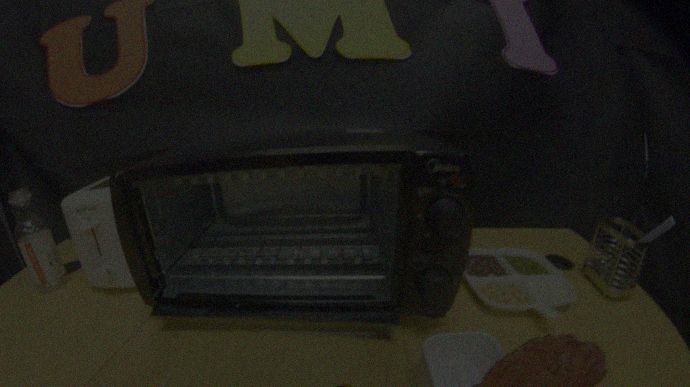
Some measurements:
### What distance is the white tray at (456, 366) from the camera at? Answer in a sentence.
Along the camera's viewing axis, the white tray at (456, 366) is 25.2cm out.

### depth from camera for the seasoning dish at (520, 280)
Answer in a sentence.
The seasoning dish at (520, 280) appears at a camera distance of 39.7cm.

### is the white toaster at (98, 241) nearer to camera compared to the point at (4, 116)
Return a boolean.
true

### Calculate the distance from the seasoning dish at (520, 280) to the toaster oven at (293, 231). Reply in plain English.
Straight-line distance, the seasoning dish at (520, 280) to the toaster oven at (293, 231): 32.9cm.

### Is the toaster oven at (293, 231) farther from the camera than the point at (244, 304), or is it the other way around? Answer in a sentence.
For the toaster oven at (293, 231) versus the point at (244, 304), the deeper object is the toaster oven at (293, 231).

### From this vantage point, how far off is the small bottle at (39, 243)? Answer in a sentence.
In camera coordinates, the small bottle at (39, 243) has a depth of 35.2cm.

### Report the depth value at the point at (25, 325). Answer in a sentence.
The distance between the lens and the point at (25, 325) is 26.4cm.

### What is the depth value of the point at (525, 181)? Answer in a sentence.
The z-distance from the camera to the point at (525, 181) is 70.0cm.

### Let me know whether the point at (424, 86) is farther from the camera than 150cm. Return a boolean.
false

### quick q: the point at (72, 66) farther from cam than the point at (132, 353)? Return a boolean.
true

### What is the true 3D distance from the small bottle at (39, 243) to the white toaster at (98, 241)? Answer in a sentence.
The small bottle at (39, 243) and the white toaster at (98, 241) are 13.8cm apart.

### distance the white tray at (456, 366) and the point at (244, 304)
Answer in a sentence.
From the white tray at (456, 366) to the point at (244, 304) it is 22.5cm.

